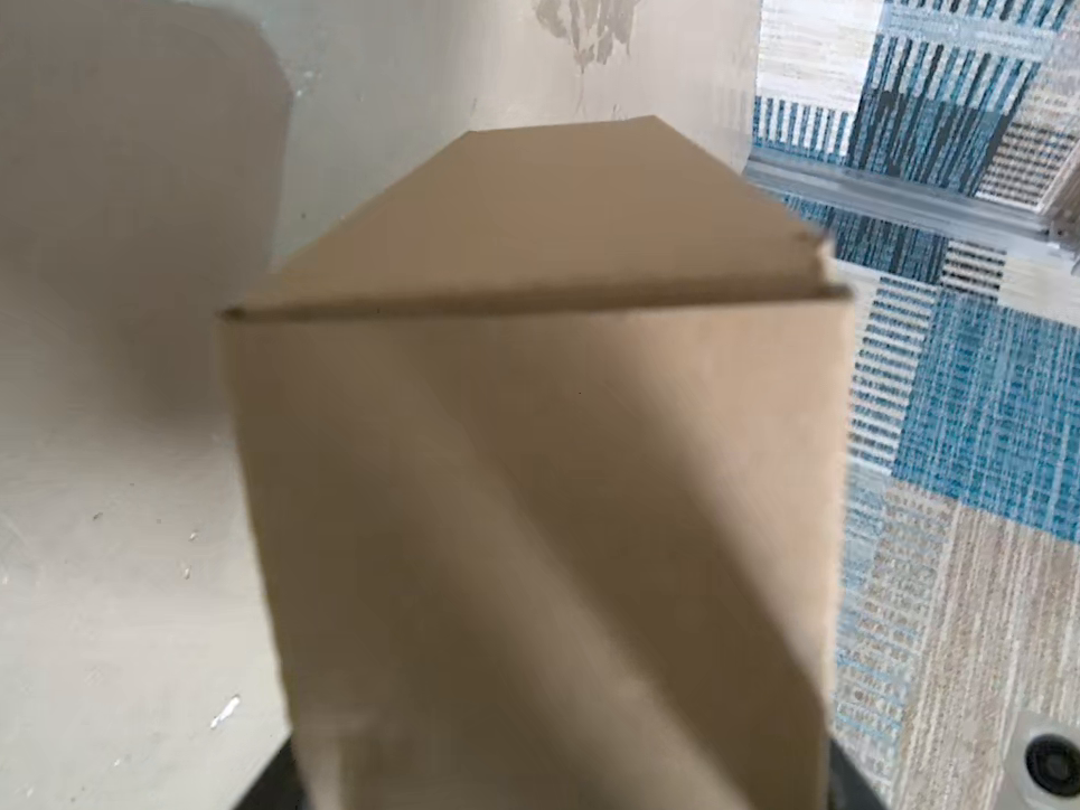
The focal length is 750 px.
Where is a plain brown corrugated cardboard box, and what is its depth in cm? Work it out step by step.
Pixel: (541, 375)
Edge pixels: (261, 562), (837, 562)
Apparent span = 837 - 261 = 576 px
Actual span ~ 4.6 cm
Depth = focal length * actual span / apparent span = 750 * 4.6 / 576 = 6.0 cm
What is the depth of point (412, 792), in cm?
6.7
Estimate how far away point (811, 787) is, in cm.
6.7
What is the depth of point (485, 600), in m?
0.06
